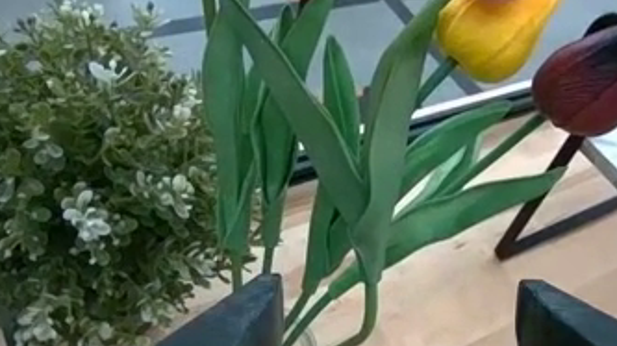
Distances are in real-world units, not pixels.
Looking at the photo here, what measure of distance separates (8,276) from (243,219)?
0.368 feet

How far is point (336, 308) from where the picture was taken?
0.438 m

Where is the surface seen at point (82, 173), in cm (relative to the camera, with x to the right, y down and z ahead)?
(-10.0, 0.0, 27.5)

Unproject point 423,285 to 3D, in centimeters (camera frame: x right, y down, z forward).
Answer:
(9.1, 8.9, 46.2)

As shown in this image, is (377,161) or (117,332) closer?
(377,161)

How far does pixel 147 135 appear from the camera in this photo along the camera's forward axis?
0.880 feet

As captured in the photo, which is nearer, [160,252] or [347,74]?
[347,74]

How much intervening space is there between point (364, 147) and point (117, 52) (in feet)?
0.461

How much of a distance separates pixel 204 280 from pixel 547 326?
21.3 centimetres

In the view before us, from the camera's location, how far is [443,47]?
0.199 m

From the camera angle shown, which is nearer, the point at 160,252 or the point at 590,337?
the point at 590,337

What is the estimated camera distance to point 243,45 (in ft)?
0.690

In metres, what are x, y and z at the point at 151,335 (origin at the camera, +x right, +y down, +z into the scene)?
(-0.072, 0.076, 0.281)

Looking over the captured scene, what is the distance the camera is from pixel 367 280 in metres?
0.210

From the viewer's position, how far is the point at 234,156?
227 mm

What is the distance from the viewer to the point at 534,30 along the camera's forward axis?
0.622ft

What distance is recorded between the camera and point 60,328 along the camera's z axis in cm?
26.3

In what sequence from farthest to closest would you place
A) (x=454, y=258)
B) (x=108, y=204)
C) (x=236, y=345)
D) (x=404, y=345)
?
1. (x=454, y=258)
2. (x=404, y=345)
3. (x=108, y=204)
4. (x=236, y=345)

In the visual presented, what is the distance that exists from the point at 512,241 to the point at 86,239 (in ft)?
1.139

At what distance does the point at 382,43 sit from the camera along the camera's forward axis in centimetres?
211.3

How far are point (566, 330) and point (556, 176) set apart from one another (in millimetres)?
149

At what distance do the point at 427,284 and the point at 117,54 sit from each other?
0.955ft

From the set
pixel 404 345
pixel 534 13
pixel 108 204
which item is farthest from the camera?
pixel 404 345
